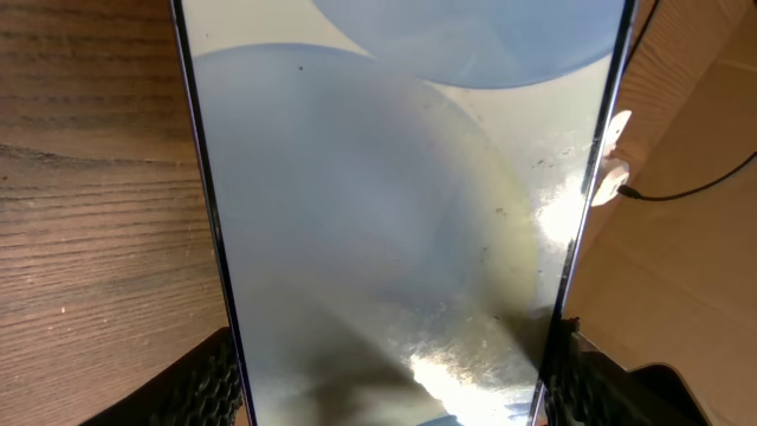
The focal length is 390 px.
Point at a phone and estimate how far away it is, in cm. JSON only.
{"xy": [400, 118], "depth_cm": 6.6}
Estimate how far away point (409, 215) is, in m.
0.074
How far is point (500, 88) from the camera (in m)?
0.064
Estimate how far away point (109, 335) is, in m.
0.187
